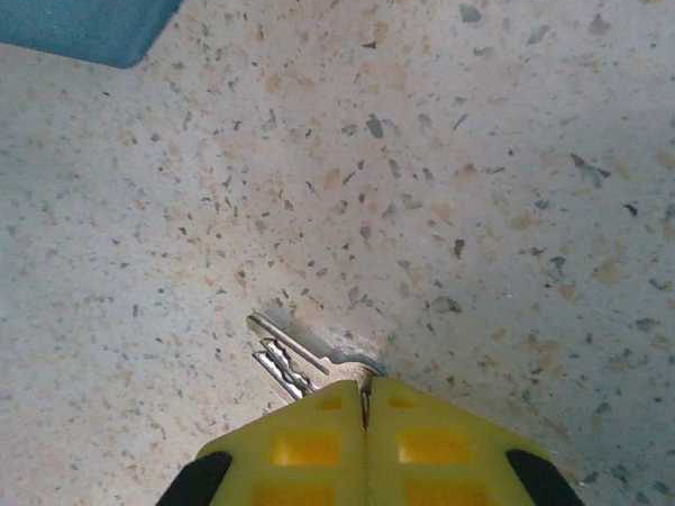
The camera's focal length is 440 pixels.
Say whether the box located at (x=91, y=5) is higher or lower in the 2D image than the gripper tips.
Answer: higher
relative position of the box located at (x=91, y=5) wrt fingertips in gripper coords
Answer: left 6.1 cm, up 7.6 cm, forward 4.1 cm
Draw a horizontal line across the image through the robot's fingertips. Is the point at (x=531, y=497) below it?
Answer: yes
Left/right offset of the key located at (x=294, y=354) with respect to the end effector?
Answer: left 1.8 cm
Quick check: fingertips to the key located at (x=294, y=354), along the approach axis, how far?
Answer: 1.6 cm
